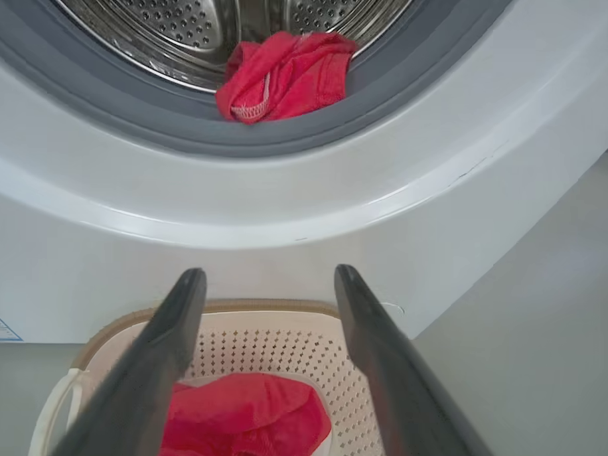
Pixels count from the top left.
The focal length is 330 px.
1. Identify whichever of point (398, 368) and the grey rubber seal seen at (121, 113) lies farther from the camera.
The grey rubber seal seen at (121, 113), I'd say.
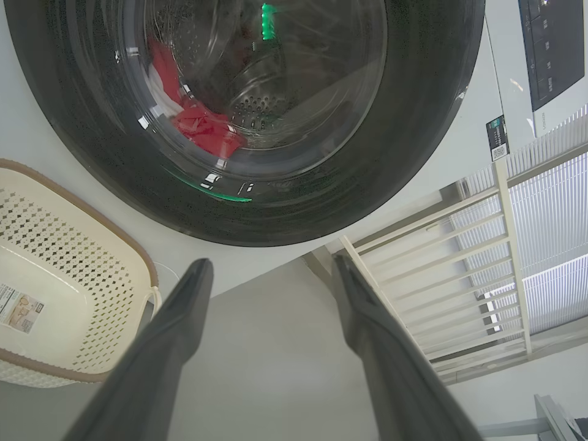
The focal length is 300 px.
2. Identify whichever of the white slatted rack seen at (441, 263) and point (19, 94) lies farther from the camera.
The white slatted rack seen at (441, 263), I'd say.
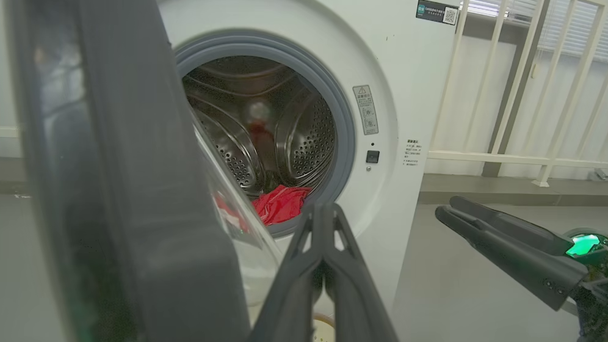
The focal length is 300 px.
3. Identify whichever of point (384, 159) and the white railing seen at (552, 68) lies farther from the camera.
The white railing seen at (552, 68), I'd say.
